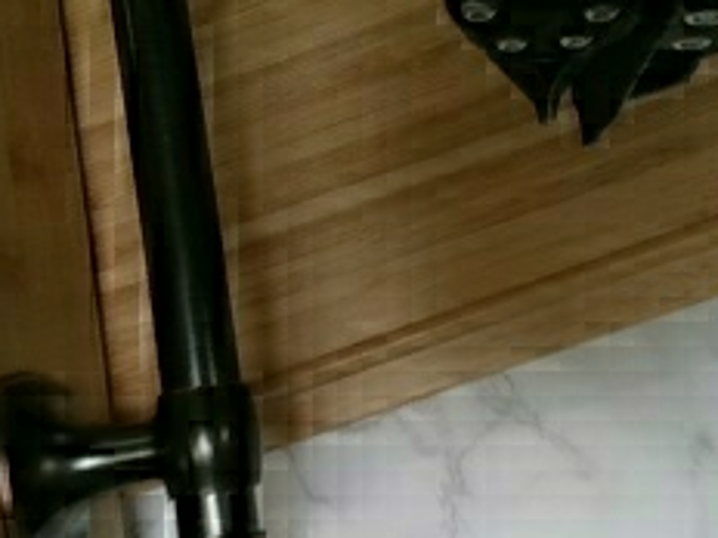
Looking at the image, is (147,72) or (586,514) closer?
(147,72)

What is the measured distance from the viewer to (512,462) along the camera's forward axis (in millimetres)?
332

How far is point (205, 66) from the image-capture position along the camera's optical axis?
13.79 inches

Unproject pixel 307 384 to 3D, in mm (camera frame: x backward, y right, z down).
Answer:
(-329, -18, 40)

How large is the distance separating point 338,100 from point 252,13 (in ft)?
0.152

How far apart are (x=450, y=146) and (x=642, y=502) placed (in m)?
0.140

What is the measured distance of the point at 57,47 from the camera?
13.47 inches

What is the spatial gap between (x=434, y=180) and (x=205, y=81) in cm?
9.1

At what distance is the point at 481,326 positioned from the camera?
32.4cm

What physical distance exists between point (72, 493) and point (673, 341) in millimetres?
203

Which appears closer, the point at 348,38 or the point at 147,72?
the point at 147,72

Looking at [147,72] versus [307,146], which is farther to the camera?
[307,146]

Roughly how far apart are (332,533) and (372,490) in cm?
2.1

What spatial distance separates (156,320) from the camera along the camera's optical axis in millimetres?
266

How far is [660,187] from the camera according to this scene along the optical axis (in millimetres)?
323

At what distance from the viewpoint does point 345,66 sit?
34.4 centimetres

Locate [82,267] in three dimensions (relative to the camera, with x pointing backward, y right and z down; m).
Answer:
(-0.326, -0.094, 0.000)

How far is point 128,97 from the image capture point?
0.905ft

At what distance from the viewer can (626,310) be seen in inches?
12.54

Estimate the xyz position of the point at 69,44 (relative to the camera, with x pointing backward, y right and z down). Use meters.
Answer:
(-0.355, -0.106, -0.082)

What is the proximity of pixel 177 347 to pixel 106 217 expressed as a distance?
0.330 ft
